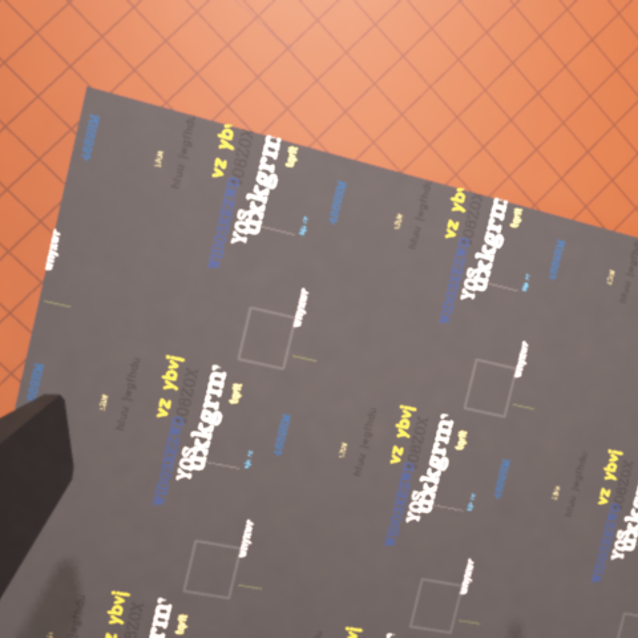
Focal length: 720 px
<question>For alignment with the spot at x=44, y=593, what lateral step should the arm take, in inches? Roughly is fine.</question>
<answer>Left: 3 inches.</answer>
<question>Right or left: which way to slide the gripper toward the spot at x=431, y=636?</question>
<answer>Right.</answer>
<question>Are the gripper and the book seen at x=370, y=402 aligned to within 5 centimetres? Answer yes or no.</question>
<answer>Yes.</answer>
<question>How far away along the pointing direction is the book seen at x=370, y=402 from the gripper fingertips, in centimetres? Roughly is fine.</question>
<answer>6 centimetres.</answer>
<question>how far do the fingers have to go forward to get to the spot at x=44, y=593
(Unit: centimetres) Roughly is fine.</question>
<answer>3 centimetres.</answer>
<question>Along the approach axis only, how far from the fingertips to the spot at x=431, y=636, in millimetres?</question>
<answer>43 millimetres.</answer>
